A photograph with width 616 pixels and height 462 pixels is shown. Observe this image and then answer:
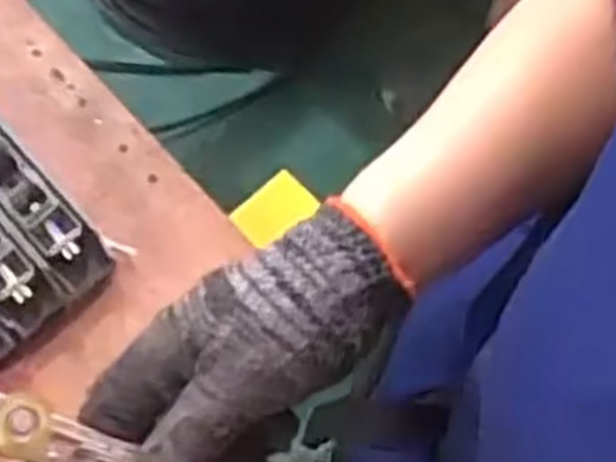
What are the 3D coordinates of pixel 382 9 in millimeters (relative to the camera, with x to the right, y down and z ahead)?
(109, -327, 1477)

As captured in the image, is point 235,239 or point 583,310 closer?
point 583,310

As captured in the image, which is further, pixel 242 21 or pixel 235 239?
pixel 242 21

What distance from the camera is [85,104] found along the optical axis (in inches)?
19.31

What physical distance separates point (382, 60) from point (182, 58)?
0.294 metres

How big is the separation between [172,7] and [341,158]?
347mm

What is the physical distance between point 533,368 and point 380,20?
123.6 cm

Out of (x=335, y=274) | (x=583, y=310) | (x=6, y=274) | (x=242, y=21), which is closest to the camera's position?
(x=583, y=310)

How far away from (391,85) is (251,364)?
3.799 ft

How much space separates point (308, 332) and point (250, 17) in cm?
111.3

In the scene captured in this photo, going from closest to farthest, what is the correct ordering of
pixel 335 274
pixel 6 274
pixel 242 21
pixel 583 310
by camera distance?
1. pixel 583 310
2. pixel 335 274
3. pixel 6 274
4. pixel 242 21

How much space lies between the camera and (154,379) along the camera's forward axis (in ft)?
1.239

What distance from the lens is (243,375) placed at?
356mm

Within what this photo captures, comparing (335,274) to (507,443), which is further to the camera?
(335,274)

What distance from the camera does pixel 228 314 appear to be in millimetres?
363

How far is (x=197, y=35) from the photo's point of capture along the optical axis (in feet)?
4.699

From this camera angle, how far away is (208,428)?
0.361 m

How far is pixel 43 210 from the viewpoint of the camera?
0.443 meters

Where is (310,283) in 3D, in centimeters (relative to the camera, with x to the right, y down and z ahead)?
(0.1, 1.9, 36.5)

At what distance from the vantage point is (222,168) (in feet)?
4.924

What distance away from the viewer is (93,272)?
44.5cm

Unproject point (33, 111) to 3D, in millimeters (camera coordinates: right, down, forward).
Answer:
(-134, -58, 486)

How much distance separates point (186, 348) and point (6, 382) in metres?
0.119
